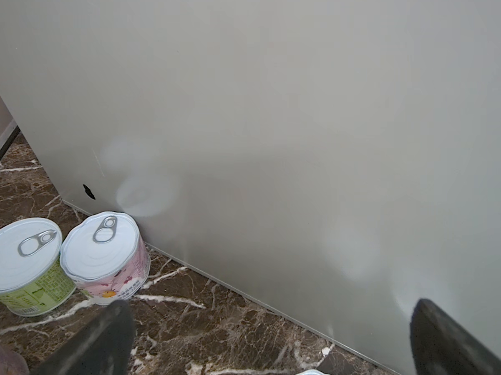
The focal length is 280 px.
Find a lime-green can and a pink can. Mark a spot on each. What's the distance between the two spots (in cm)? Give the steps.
Lime-green can: at (16, 271), depth ≈ 27.0 cm
Pink can: at (102, 256), depth ≈ 28.9 cm
Difference across the image ≈ 7.2 cm
Depth difference = 28.9 - 27.0 = 1.9 cm
Straight-line distance = sqrt(difference across the image^2 + depth difference^2) = sqrt(7.2^2 + 1.9^2) = 7.4 cm
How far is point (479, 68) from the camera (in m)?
0.10
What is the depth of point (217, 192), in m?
0.22
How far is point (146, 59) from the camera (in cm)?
16.9
